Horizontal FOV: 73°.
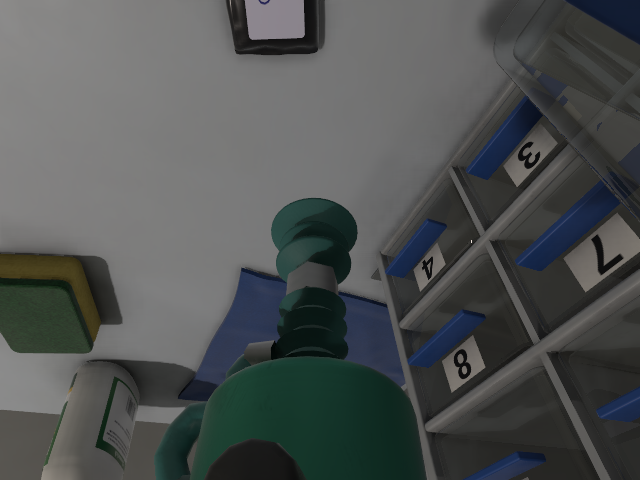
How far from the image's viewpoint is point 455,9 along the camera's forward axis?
0.23m

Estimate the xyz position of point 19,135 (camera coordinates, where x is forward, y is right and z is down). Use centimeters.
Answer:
(26.4, -18.4, -6.4)

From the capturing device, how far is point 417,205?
32.7cm

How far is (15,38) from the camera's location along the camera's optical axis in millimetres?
226

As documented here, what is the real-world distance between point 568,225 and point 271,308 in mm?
274

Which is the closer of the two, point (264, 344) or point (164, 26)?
point (264, 344)

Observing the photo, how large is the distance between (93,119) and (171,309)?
0.639 feet

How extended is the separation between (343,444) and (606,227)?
0.576 ft

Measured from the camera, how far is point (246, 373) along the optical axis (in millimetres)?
71

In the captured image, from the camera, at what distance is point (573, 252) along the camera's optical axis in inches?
7.73

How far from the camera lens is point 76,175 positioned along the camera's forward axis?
11.34 inches

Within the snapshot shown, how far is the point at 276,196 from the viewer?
0.32 meters

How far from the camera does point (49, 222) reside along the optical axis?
314 millimetres

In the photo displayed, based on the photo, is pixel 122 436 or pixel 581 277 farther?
pixel 122 436

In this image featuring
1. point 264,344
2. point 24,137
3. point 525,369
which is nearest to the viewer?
point 264,344

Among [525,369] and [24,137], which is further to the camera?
[24,137]

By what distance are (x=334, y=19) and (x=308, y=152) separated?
8.5cm

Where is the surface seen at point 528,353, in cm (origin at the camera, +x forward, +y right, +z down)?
(20.5, 9.9, 5.4)

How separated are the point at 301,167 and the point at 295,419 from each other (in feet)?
0.81

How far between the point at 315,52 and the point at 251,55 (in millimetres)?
36

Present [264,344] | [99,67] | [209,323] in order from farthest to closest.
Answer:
[209,323]
[99,67]
[264,344]

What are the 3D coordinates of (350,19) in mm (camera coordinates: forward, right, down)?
(233, 16, -119)

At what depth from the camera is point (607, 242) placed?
183 millimetres
